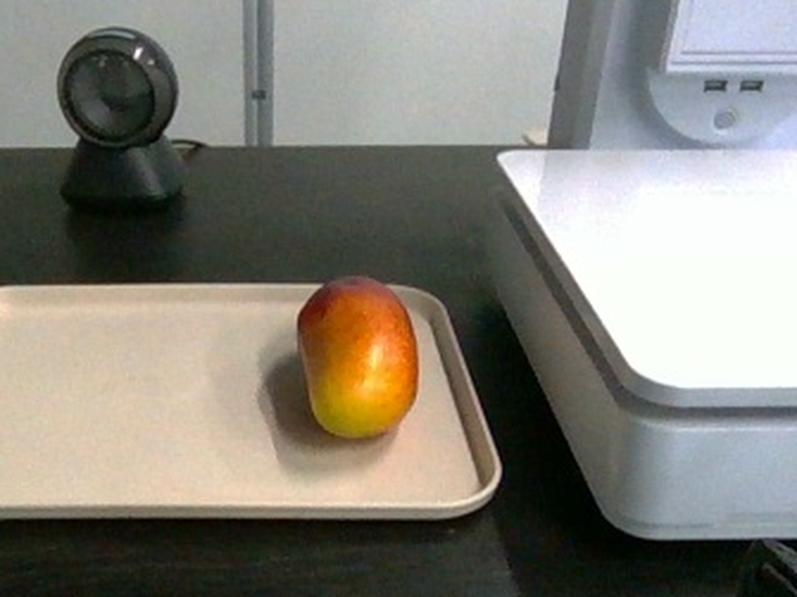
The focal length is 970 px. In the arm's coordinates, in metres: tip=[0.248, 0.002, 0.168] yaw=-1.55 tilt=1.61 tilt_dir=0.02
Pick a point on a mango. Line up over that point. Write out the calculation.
Mango: at (358, 355)
Where the gripper would land: below the picture
Gap right in the picture ≈ 0.039 m
Gap up in the picture ≈ 0.336 m
Picture right, in the arm's axes = (cos(yaw), sin(yaw)) = (cos(-1.55), sin(-1.55)) = (0.021, -1.000)
Picture up, in the arm's axes = (-sin(yaw), cos(yaw)) = (1.000, 0.021)
Move = gap right × picture right + gap up × picture up = 0.039 × (0.021, -1.000) + 0.336 × (1.000, 0.021) = (0.337, -0.032) m
New position = tip + move = (0.248, 0.002) + (0.337, -0.032) = (0.585, -0.030) m
Length of the move = √(0.337² + (-0.032)²) = 0.339 m
Lined up before the move (within 0.02 m)? 0.339 ≥ 0.02, so no
